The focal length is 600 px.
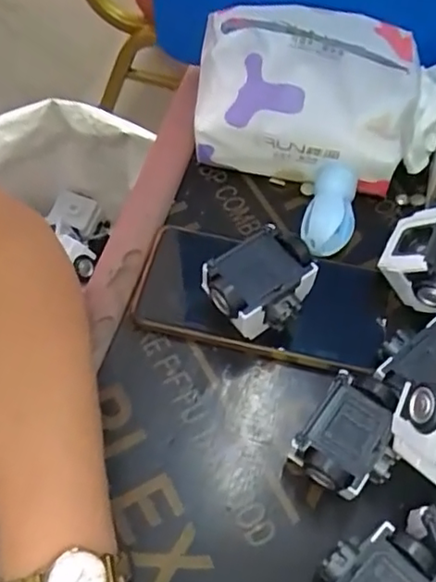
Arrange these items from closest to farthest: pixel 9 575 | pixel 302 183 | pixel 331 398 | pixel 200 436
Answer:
pixel 9 575 < pixel 331 398 < pixel 200 436 < pixel 302 183

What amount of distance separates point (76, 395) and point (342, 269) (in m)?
0.19

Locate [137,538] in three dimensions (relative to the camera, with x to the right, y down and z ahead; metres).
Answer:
(-0.043, 0.134, 0.326)

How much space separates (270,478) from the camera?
345 mm

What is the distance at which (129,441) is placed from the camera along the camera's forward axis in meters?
0.35

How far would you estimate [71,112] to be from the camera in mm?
573

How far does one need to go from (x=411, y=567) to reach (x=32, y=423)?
0.655 ft

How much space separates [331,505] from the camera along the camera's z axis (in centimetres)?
33.9

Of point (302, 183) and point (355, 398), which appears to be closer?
point (355, 398)

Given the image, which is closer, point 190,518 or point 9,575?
point 9,575

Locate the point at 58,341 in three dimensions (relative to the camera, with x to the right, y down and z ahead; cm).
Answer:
(-8.2, 2.7, 31.9)

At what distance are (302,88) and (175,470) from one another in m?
0.25

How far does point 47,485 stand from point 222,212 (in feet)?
0.73

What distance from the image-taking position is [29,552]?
28.9 centimetres

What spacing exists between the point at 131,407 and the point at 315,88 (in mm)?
234

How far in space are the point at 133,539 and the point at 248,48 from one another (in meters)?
0.30

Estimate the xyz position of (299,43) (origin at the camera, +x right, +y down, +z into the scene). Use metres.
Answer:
(0.052, -0.155, 0.380)

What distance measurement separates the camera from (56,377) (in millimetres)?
315

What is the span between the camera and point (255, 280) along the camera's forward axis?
34.6cm

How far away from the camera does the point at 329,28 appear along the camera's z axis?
0.39 m

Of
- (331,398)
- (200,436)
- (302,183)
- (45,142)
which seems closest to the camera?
(331,398)

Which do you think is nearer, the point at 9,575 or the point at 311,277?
the point at 9,575

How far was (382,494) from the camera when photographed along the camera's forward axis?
1.111 feet
